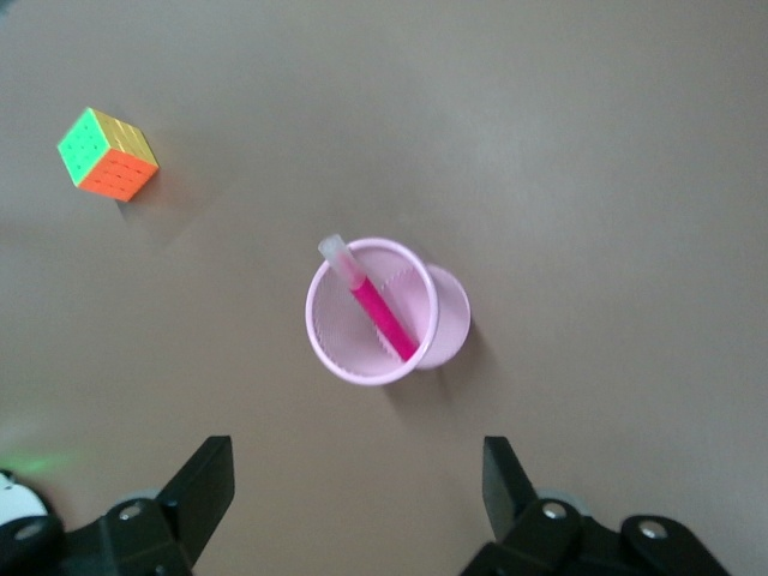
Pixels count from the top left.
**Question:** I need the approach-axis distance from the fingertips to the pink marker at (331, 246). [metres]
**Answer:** 0.13

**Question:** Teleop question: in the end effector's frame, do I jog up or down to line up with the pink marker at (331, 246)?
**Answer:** up

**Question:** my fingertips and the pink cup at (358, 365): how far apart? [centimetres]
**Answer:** 15

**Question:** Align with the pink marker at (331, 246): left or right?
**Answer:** left

